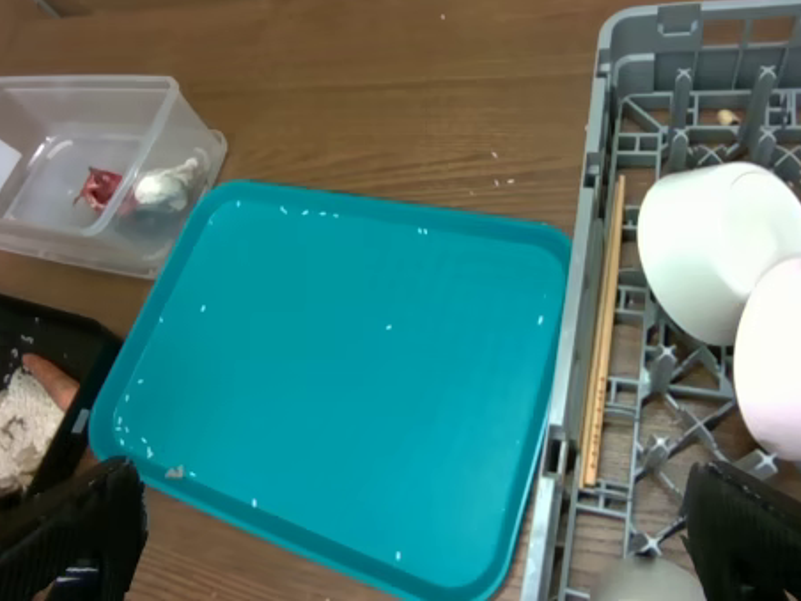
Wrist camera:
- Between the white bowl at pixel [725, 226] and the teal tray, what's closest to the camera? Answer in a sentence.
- Between the white bowl at pixel [725, 226] and the teal tray, the one more in the foreground is the white bowl.
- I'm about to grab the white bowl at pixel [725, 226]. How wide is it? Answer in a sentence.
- The real-world width of the white bowl at pixel [725, 226] is close to 10.6 cm.
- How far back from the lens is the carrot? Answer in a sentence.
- The camera depth at the carrot is 57.6 cm.
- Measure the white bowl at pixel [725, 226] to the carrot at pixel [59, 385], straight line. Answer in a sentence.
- The actual distance between the white bowl at pixel [725, 226] and the carrot at pixel [59, 385] is close to 60.7 cm.
